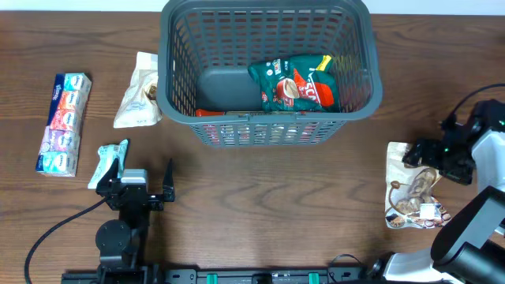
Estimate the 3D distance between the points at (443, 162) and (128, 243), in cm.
63.3
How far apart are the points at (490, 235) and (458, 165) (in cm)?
31.2
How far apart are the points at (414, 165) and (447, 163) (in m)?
0.071
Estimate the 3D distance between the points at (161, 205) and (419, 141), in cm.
57.3
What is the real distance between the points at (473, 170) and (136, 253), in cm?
71.8
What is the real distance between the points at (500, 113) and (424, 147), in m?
0.166
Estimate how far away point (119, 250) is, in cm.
57.1
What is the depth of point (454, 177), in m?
0.768
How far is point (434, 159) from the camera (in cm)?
77.2
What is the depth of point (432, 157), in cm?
77.3
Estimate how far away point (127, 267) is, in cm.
60.7
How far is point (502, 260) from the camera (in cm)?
45.2
